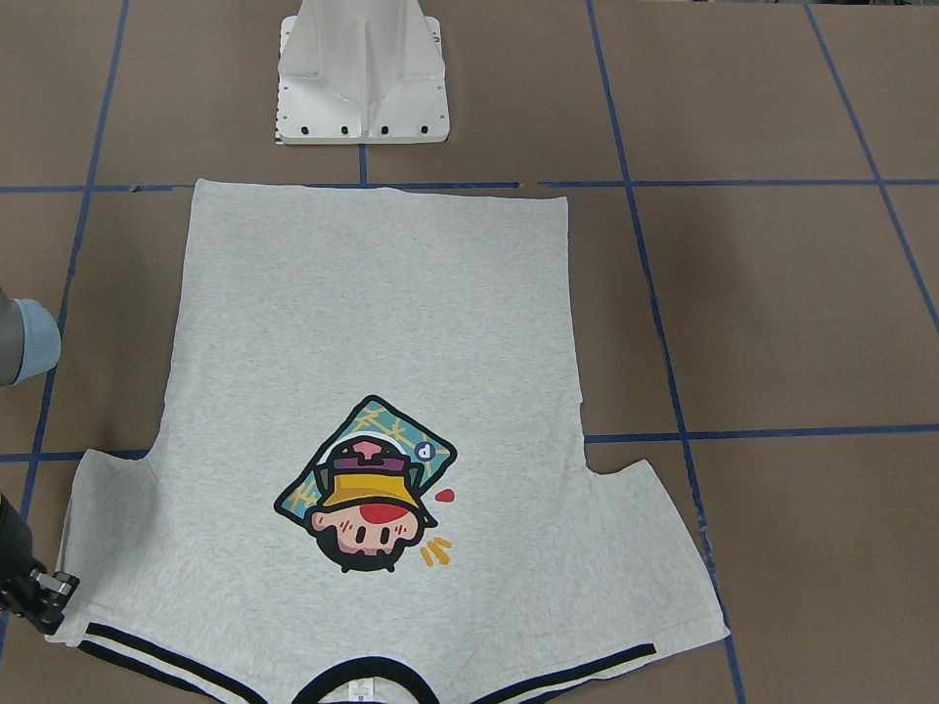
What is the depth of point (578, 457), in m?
0.835
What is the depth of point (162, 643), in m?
0.728
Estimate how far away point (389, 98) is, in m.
1.049
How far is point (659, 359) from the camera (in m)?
0.904
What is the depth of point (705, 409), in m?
0.878
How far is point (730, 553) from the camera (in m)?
0.799
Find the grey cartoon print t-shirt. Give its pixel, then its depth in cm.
(367, 476), 81.5 cm
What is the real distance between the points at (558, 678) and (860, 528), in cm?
41.8
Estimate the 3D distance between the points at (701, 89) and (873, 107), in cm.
28.6
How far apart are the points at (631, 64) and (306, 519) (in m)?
0.905
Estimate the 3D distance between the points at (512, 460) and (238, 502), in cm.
33.3
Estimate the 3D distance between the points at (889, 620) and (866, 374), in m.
0.317
